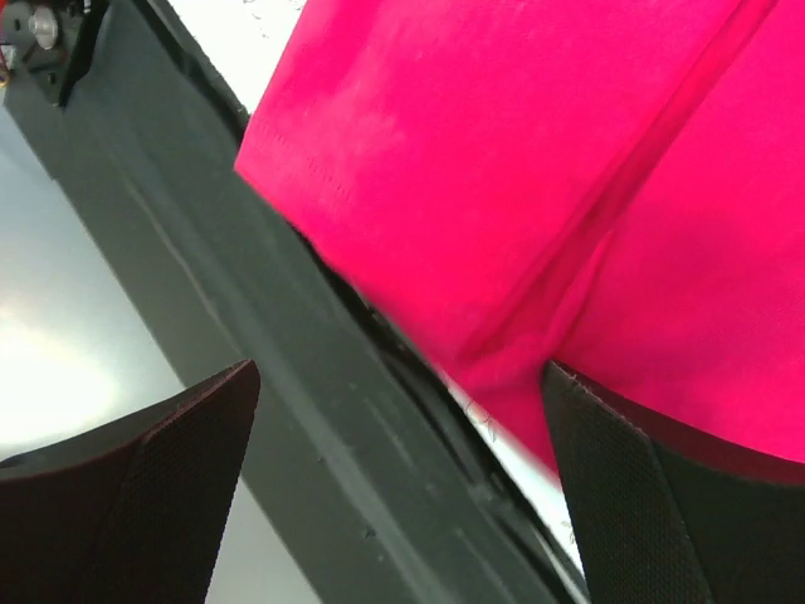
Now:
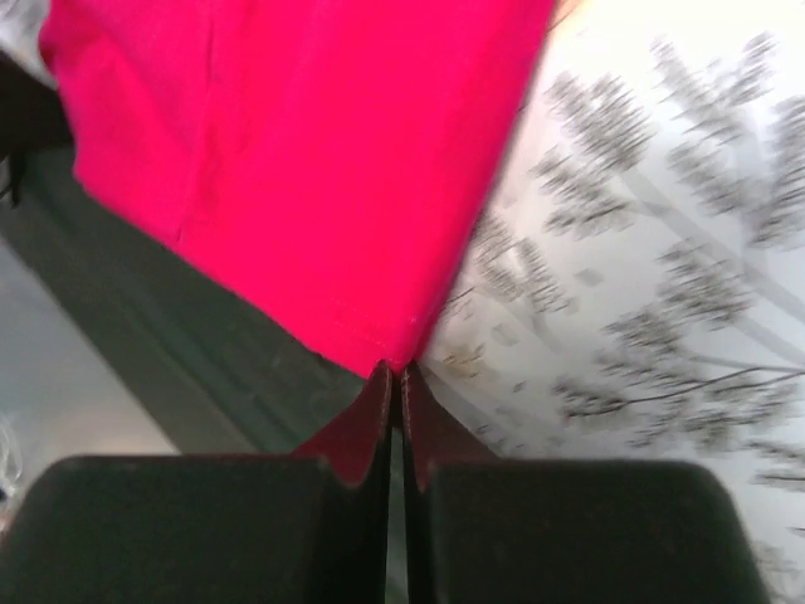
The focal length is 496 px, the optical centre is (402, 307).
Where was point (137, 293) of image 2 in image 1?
[234, 293]
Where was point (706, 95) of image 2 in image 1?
out of view
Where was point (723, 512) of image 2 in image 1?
on the gripper
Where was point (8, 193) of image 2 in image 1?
[61, 89]
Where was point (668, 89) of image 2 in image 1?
out of view
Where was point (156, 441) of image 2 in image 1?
hidden
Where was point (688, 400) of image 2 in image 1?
out of view
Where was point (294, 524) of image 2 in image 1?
on the gripper
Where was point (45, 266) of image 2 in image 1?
[93, 192]
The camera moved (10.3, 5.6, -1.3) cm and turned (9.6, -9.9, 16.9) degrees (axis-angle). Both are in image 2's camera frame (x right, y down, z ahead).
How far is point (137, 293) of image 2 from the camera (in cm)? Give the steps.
Same point in image 1: (234, 293)
Lens distortion: small
With the camera's turn undone = (234, 293) rotated by (-9.6, 9.9, -16.9) degrees = (337, 411)
Disparity in x = 337 - 137 = 200 px
Pixels from centre = 337 - 402 = -65 px
Depth = (focal length * move right - pixels from centre * move ahead) / disparity = (496 * 10.3 - (-65) * (-1.3)) / 200 = (5108.8 - 84.5) / 200 = 5024.3 / 200 = 25.1 cm
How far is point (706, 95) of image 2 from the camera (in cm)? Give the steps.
Same point in image 1: out of view, so can't triangulate
Estimated depth ~ 9.1 cm
